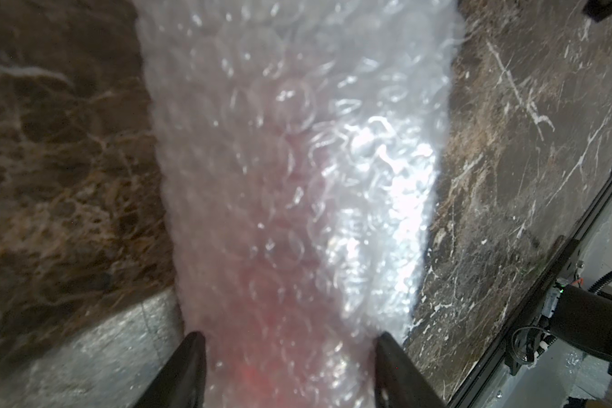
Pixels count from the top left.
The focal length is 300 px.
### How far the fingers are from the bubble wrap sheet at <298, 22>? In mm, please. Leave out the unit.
87

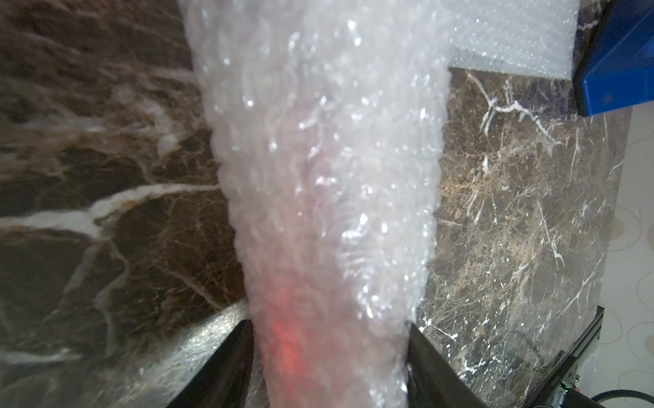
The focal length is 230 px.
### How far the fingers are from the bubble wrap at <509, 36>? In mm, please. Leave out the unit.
253

